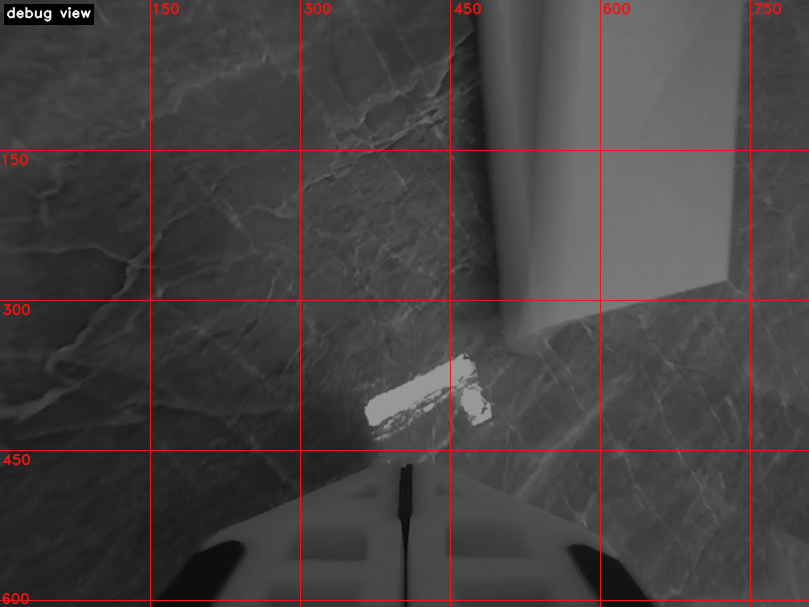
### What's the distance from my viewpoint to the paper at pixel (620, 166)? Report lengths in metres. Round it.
0.12 m

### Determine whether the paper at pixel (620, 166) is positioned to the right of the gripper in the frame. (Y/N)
Y

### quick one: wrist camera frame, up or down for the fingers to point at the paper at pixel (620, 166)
up

